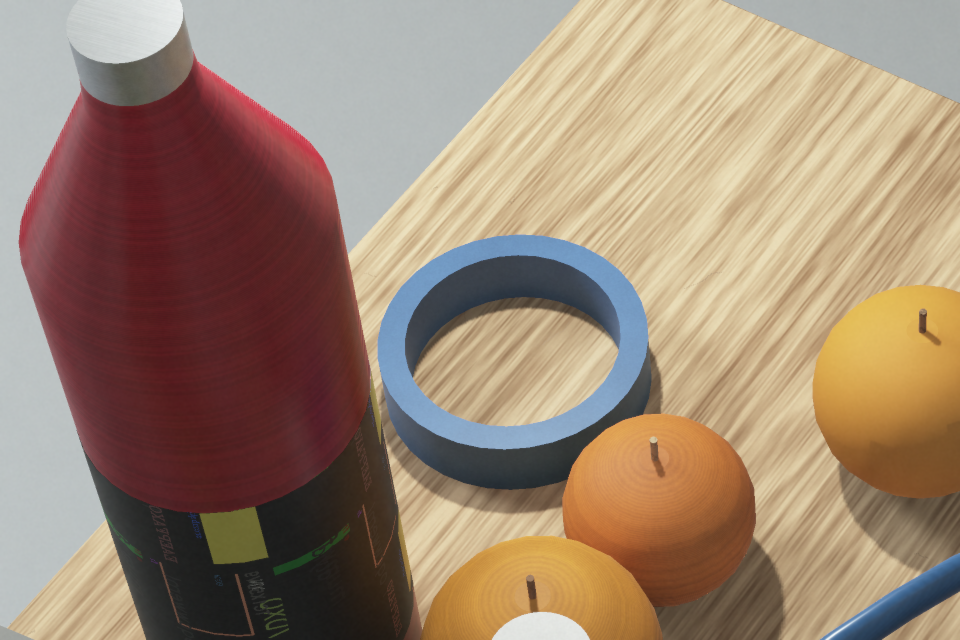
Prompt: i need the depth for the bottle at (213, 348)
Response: 0.80 meters

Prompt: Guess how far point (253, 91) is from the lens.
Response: 2.22 meters

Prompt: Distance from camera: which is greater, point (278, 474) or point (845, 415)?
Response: Point (845, 415)

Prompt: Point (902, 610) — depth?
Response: 0.63 meters

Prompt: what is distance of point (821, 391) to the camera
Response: 1.00 meters

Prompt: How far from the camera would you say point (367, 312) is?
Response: 1.10 meters

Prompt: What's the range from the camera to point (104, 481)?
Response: 0.87 meters

